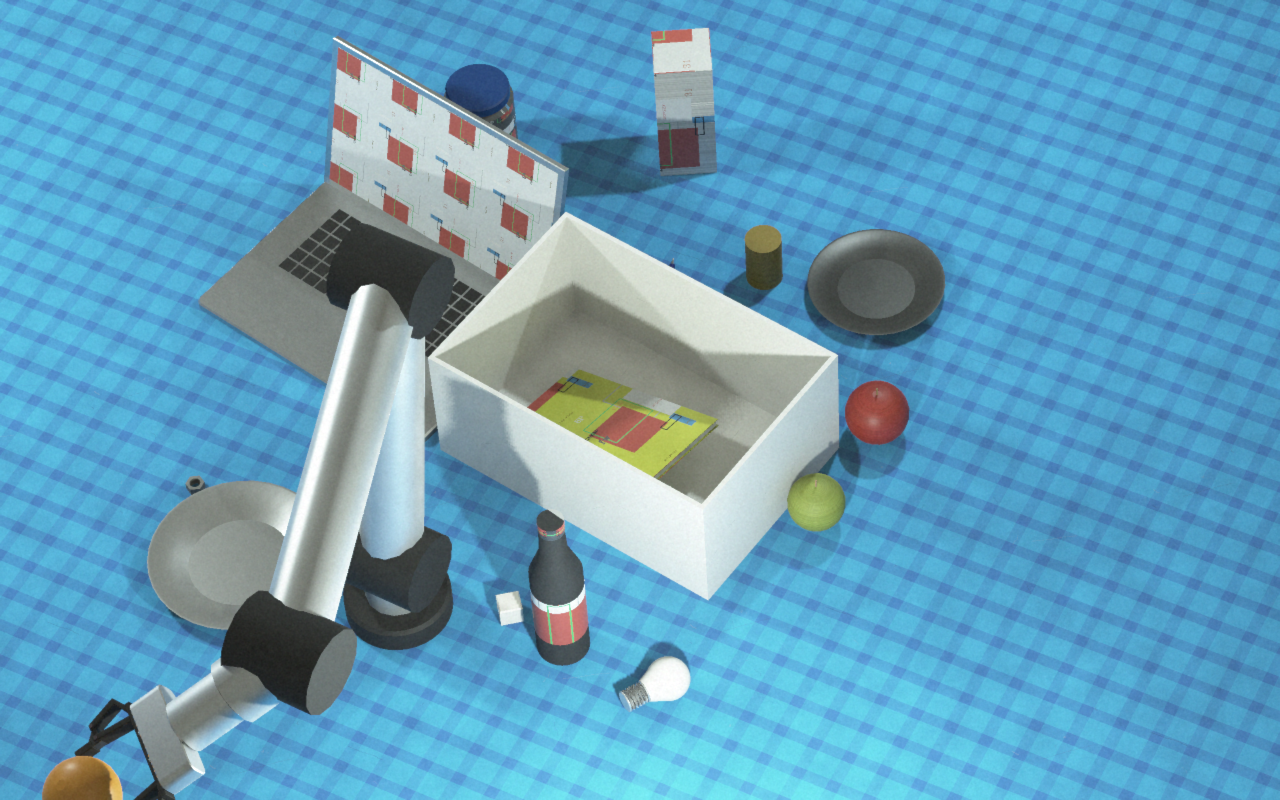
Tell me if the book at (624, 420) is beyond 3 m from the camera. Yes
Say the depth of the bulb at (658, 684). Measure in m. 4.6
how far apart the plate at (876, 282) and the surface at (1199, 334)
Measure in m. 0.4
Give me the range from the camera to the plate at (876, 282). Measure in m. 4.9
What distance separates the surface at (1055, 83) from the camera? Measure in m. 5.1
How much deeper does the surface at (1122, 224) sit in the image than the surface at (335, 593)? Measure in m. 0.9
